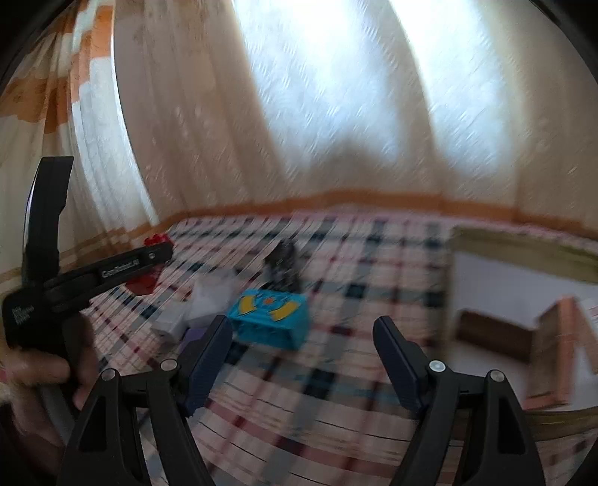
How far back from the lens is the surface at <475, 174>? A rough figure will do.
It's roughly 10 inches from the lens.
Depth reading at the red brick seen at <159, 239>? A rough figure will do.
It's roughly 8 inches from the lens.
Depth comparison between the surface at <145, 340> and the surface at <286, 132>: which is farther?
The surface at <286, 132> is farther.
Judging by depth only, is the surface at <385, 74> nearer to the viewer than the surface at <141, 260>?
No.
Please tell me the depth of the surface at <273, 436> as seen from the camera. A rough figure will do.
Roughly 5 inches from the viewpoint.
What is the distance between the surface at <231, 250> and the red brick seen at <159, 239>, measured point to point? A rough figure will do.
Around 7 inches.
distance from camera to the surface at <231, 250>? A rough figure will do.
Depth: 14 inches.
